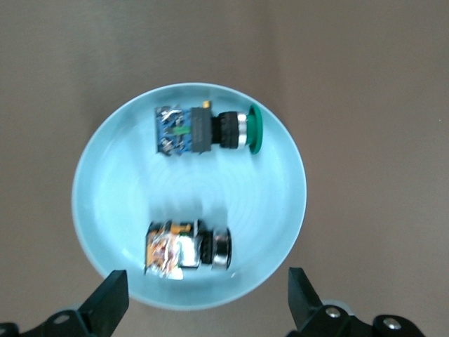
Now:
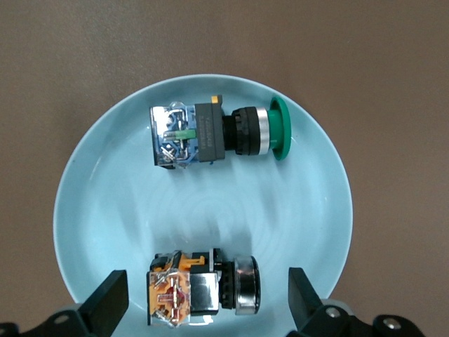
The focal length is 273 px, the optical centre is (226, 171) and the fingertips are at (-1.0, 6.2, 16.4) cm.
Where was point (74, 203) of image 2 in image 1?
[89, 178]
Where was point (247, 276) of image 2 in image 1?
[222, 242]
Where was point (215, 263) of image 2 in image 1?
[198, 230]
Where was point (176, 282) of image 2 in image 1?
[168, 243]
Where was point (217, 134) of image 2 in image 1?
[206, 131]
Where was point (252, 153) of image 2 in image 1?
[232, 148]
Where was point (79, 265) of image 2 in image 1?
[91, 227]
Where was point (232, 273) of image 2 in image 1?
[211, 238]
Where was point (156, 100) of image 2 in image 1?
[158, 100]
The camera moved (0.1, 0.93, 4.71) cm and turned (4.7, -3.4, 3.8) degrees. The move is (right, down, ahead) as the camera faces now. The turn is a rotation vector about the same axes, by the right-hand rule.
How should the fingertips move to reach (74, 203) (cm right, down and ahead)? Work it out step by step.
Same point in image 1: (89, 178)
Lens distortion: small
Without the rotation = (89, 178) rotated by (-4.7, 3.4, -3.8) degrees = (109, 208)
Parallax in x = 109 - 74 = 35 px
Pixels from centre = 109 - 226 = -117 px
Depth = (focal length · move right - pixels from centre · move ahead) / parallax = (273 · 0.1 - (-117) · 4.71) / 35 = (27.3 - (-551.07)) / 35 = 578.37 / 35 = 16.5 cm
Right of the camera = (x - centre x) · depth / focal length = (74 - 226) · 16.5 / 273 = -9.2 cm
Down from the camera = (y - centre y) · depth / focal length = (203 - 171) · 16.5 / 273 = 1.9 cm
Offset = (right, down, depth) - fingertips = (-9.2, 1.9, 16.5) - (-1.0, 6.2, 16.4) = (-8.2, -4.3, 0.1) cm
Between the fingers? no
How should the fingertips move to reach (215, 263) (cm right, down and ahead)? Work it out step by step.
Same point in image 1: (198, 230)
Lens distortion: small
Without the rotation = (198, 230) rotated by (-4.7, 3.4, -3.8) degrees = (219, 255)
Parallax in y = 255 - 263 = -8 px, too small to triangulate
Depth ≈ 16.7 cm
Right of the camera = (x - centre x) · depth / focal length = (215 - 226) · 16.7 / 273 = -0.7 cm
Down from the camera = (y - centre y) · depth / focal length = (263 - 171) · 16.7 / 273 = 5.6 cm
Offset = (right, down, depth) - fingertips = (-0.7, 5.6, 16.7) - (-1.0, 6.2, 16.4) = (0.3, -0.6, 0.3) cm
Between the fingers? yes
